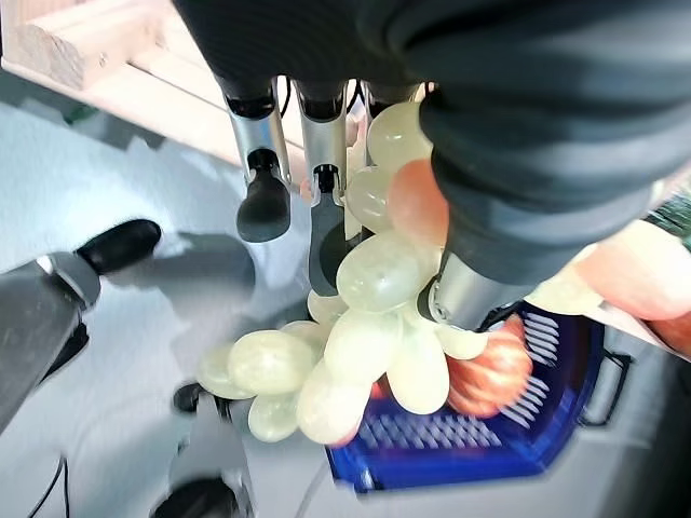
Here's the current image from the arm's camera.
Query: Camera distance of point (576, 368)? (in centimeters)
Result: roughly 58.0cm
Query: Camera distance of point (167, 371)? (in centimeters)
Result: roughly 67.6cm
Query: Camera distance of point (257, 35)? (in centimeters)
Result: roughly 6.8cm
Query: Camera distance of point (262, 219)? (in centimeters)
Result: roughly 12.2cm
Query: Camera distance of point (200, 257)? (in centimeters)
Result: roughly 66.0cm
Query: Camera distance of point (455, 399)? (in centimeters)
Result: roughly 61.7cm
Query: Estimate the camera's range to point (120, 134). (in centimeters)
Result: roughly 58.1cm
